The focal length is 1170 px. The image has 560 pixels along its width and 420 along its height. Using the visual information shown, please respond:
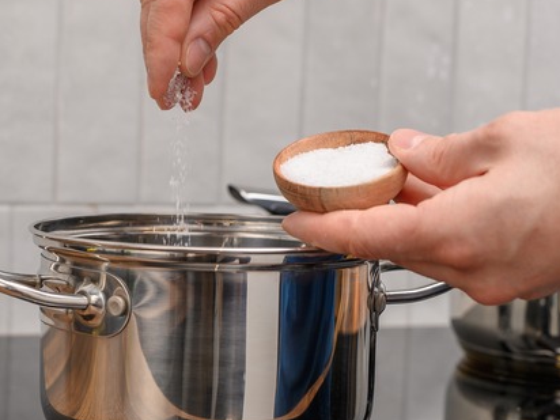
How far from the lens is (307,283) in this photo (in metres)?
0.69

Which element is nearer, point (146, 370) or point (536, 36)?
point (146, 370)

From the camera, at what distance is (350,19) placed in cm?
149

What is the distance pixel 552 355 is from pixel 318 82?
0.53 m

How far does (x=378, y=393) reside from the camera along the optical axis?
1067 mm

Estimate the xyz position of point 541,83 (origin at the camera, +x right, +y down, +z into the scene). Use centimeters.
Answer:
(36, -17, 161)

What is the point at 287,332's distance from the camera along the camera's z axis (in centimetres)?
69

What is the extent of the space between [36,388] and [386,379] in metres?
0.34

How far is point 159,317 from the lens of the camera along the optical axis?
2.23 feet

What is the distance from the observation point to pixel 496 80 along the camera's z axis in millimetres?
1590

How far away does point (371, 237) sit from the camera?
0.65m

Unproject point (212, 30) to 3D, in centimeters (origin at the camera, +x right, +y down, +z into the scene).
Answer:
(-5, -12, 79)

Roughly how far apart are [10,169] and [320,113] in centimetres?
40

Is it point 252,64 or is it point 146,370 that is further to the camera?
point 252,64

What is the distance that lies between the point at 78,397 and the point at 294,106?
0.81m

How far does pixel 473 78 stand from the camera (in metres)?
1.58

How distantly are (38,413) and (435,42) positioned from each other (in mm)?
836

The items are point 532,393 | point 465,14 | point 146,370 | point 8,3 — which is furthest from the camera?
point 465,14

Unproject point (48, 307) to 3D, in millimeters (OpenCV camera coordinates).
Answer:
(-144, 61, 720)

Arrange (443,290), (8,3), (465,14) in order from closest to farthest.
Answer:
(443,290) → (8,3) → (465,14)

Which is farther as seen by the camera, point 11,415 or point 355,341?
point 11,415

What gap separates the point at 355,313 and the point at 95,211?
0.70 meters

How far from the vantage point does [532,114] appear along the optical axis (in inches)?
26.3
